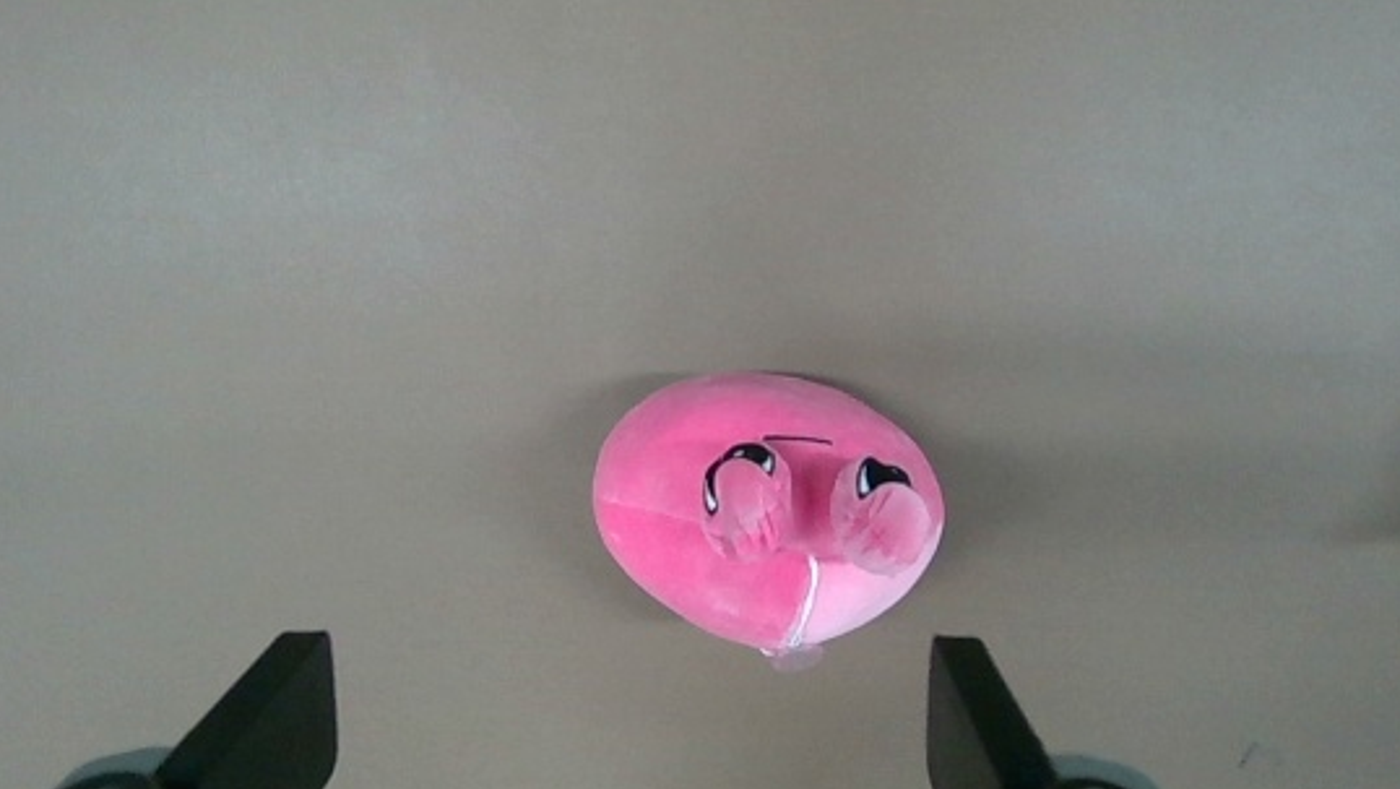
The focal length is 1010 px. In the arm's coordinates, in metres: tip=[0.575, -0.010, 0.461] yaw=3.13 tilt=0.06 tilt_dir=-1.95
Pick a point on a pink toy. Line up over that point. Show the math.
Pink toy: at (768, 506)
Spot straight below the gripper: (663, 403)
Error right in the image ≈ 0.047 m
Error up in the image ≈ -0.032 m
Image right, in the arm's axes = (cos(yaw), sin(yaw)) = (cos(3.13), sin(3.13)) = (-1.000, 0.012)
Image up, in the arm's axes = (-sin(yaw), cos(yaw)) = (-0.012, -1.000)
Move = error right * image right + error up * image up = 0.047 * (-1.000, 0.012) + (-0.032) * (-0.012, -1.000) = (-0.047, 0.033) m
Target = tip + move = (0.575, -0.010) + (-0.047, 0.033) = (0.528, 0.023) m
Length of the move = sqrt((-0.047)^2 + 0.033^2) = 0.057 m
Already lined up (within 0.02 m)? 0.057 >= 0.02, so no
